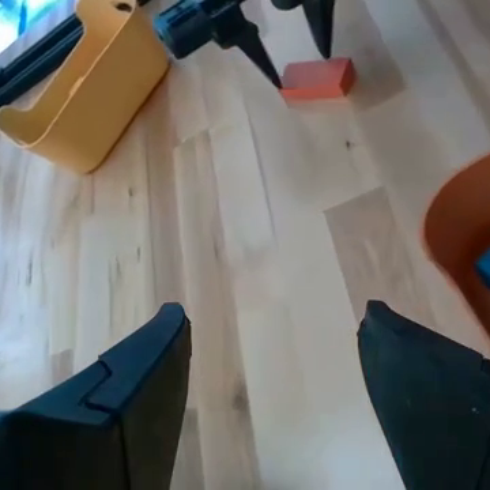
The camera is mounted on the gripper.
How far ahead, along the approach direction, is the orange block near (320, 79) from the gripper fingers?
approx. 0.300 m
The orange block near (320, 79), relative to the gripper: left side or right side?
right
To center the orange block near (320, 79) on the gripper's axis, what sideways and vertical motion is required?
right 0.062 m; up 0.064 m
